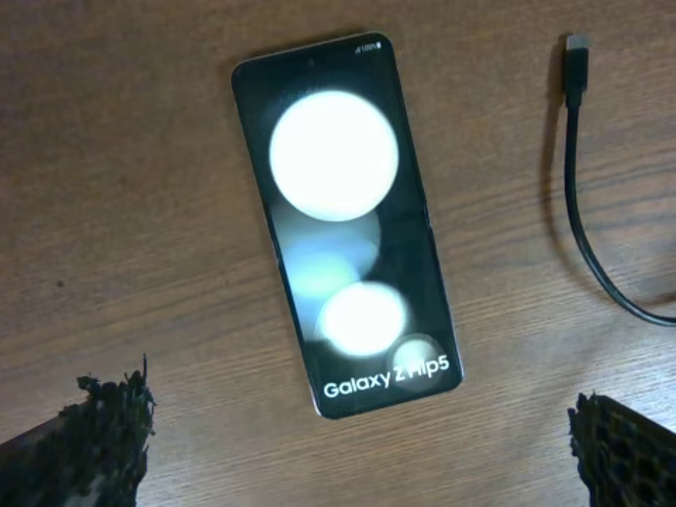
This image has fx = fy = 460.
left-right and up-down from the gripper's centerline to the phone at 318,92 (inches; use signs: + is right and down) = -0.9, -1.9
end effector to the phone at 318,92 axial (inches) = 5.3
